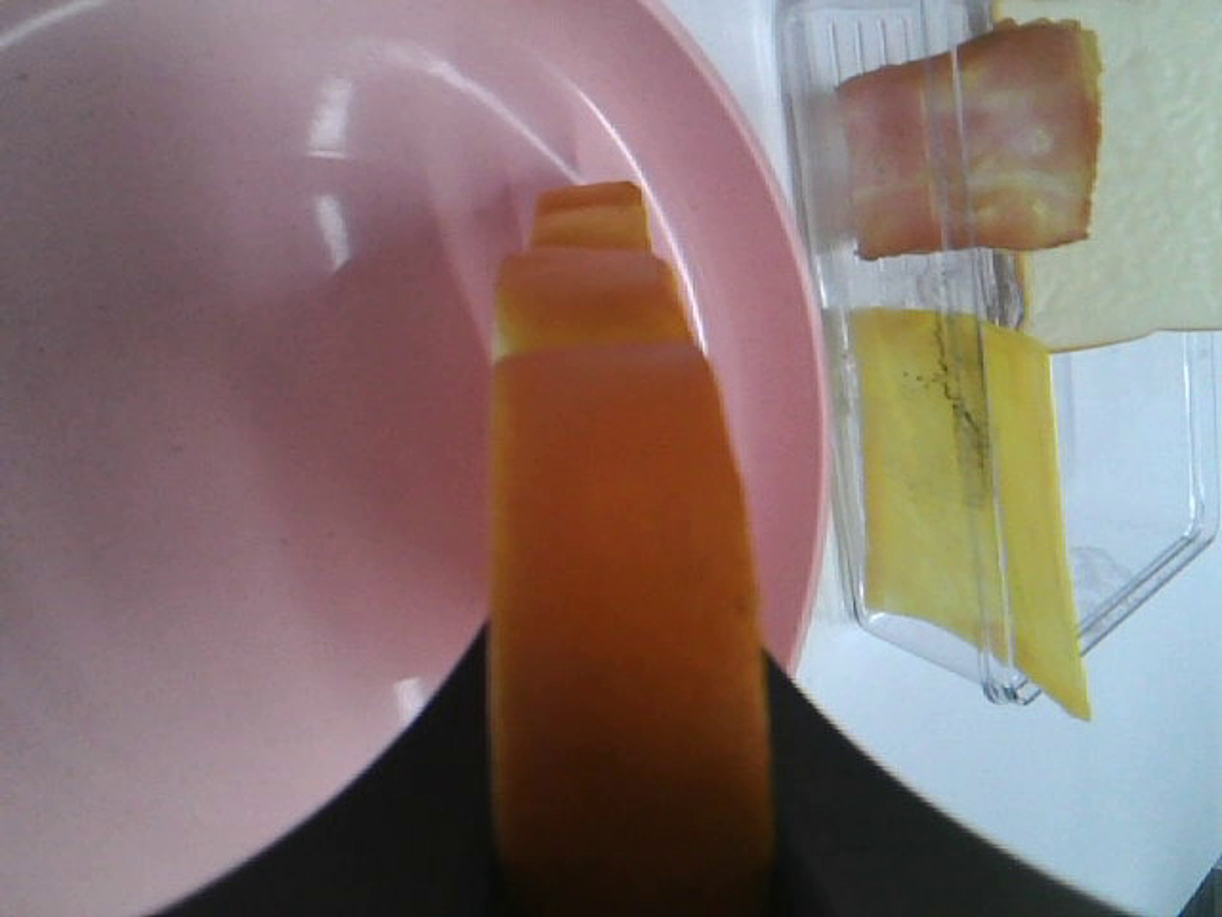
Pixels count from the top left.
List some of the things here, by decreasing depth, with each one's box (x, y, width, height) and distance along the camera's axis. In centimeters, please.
1. clear plastic container: [777, 0, 441, 703], 32.5 cm
2. yellow cheese slice: [852, 309, 238, 409], 22.8 cm
3. bacon slice: [836, 19, 264, 241], 19.7 cm
4. pink plate: [0, 0, 825, 917], 16.2 cm

